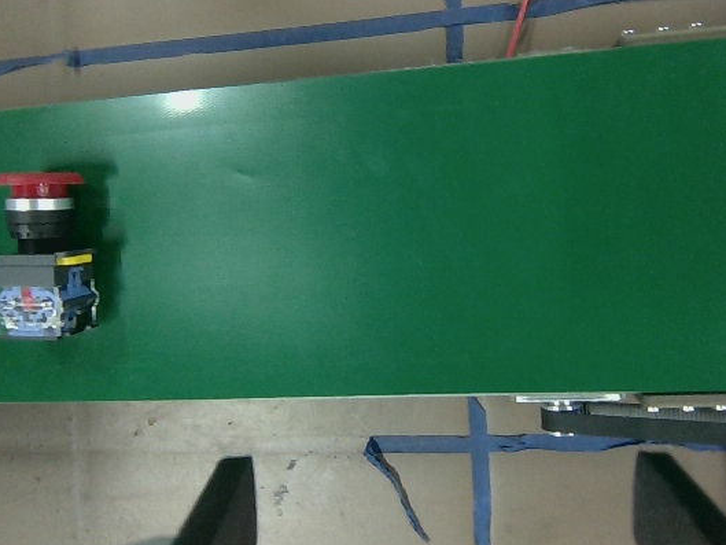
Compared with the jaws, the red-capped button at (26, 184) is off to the left.
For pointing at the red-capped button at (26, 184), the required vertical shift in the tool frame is up.
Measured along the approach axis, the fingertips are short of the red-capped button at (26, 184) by 15 cm.
